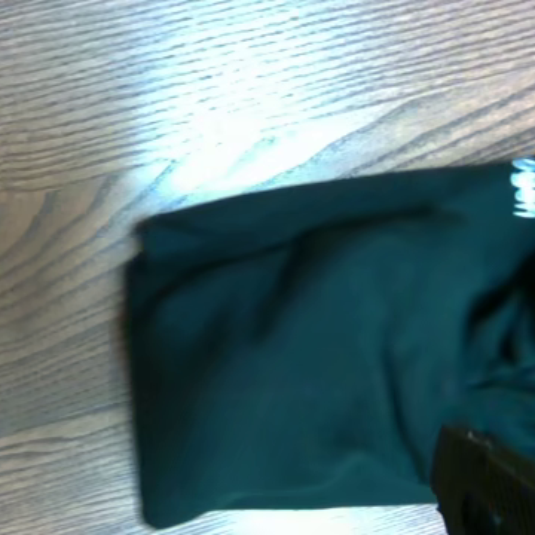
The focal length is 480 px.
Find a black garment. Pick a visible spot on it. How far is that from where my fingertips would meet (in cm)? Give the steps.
Where the fingertips would meet: at (200, 439), depth ≈ 9.5 cm
Black garment: at (363, 311), depth ≈ 23.0 cm
Ahead = object depth - fingertip depth = 23.0 - 9.5 = 13.5 cm
Right of the fingertips ≈ 7.6 cm
Down from the fingertips ≈ -1.3 cm
Total distance = sqrt(ahead^2 + right^2 + down^2) = sqrt(13.5^2 + 7.6^2 + (-1.3)^2) = 15.5 cm
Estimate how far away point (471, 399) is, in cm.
25.6
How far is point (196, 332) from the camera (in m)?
0.240
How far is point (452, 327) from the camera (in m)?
0.240
